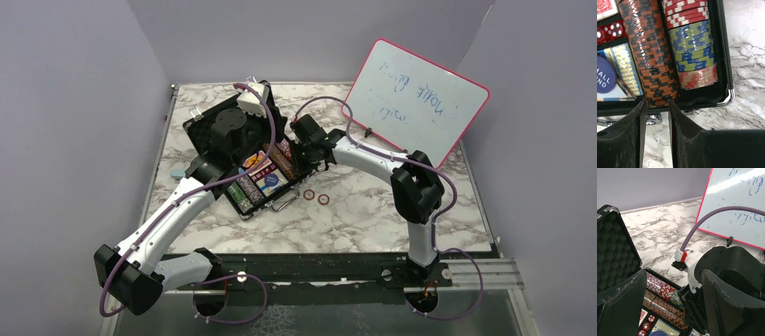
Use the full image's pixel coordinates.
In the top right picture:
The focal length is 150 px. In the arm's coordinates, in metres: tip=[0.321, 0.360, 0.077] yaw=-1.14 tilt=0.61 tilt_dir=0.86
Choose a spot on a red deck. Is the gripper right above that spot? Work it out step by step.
Red deck: at (602, 12)
Spot straight below the gripper: (662, 99)
Gap right in the picture ~ -0.074 m
Gap up in the picture ~ 0.090 m
Picture right, in the arm's axes = (cos(yaw), sin(yaw)) = (cos(-1.14), sin(-1.14)) = (0.418, -0.909)
Picture up, in the arm's axes = (-sin(yaw), cos(yaw)) = (0.909, 0.418)
Move = gap right * picture right + gap up * picture up = -0.074 * (0.418, -0.909) + 0.090 * (0.909, 0.418) = (0.051, 0.105) m
New position = tip + move = (0.321, 0.360) + (0.051, 0.105) = (0.372, 0.465) m
Distance to move = sqrt(0.051**2 + 0.105**2) = 0.117 m
Lined up (within 0.02 m)? 0.117 >= 0.02, so no
